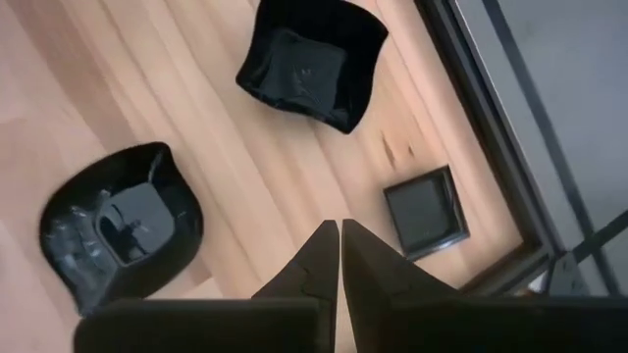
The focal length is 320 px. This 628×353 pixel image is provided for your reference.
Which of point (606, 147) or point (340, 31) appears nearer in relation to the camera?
point (340, 31)

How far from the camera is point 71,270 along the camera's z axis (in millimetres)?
197

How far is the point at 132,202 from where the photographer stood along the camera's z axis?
212 mm

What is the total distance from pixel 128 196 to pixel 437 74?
0.855ft

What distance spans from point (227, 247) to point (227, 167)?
0.192 ft

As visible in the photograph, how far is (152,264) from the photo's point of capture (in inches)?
8.34

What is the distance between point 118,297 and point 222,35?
0.194 meters

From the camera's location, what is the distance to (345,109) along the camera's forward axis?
24.1 centimetres

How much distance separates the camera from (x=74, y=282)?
7.79 inches

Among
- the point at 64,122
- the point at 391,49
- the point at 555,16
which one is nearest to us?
the point at 64,122

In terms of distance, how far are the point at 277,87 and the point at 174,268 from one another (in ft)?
0.485

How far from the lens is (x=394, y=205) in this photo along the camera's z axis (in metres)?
0.254

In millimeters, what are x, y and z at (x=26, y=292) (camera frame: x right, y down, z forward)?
(-181, 72, 199)

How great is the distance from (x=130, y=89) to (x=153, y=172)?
61 mm

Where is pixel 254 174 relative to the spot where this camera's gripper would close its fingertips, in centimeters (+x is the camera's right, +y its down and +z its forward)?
(-5.3, -2.2, 12.7)

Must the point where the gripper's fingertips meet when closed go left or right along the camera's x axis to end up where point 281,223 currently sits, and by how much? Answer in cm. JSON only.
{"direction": "left", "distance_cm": 3.4}

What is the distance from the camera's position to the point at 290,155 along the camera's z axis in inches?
9.57

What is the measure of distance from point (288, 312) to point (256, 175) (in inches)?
8.14

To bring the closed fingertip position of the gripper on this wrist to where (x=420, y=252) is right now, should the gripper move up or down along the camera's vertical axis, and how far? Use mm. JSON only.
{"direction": "down", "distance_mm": 42}

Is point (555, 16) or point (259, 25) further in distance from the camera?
point (555, 16)

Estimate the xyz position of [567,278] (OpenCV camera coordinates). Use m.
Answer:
(0.230, 0.091, 0.283)

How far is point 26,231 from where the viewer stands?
201mm

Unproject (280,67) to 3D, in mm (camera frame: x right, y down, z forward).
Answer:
(-25, -85, 242)

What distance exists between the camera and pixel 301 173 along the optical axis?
245 mm

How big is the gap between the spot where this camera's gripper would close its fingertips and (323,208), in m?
0.139

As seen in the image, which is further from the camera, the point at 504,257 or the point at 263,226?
the point at 504,257

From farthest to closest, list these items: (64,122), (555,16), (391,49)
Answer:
(555,16) > (391,49) > (64,122)
